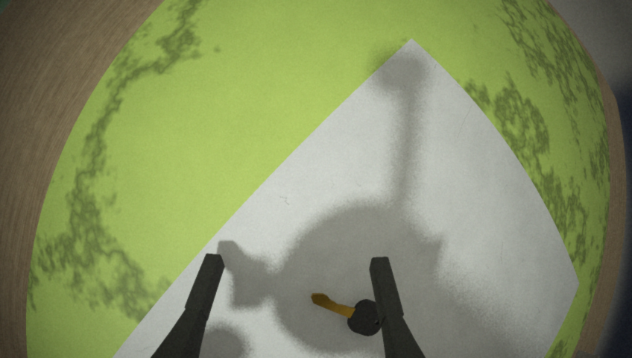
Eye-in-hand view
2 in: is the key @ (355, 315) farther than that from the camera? yes
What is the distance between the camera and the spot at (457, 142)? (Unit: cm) 17.2 cm
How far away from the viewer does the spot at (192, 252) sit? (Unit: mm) 135 mm
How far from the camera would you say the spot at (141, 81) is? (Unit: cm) 14.3 cm
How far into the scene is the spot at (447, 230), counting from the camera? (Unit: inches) 6.3 in
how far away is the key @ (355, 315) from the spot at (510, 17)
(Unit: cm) 40.4 cm
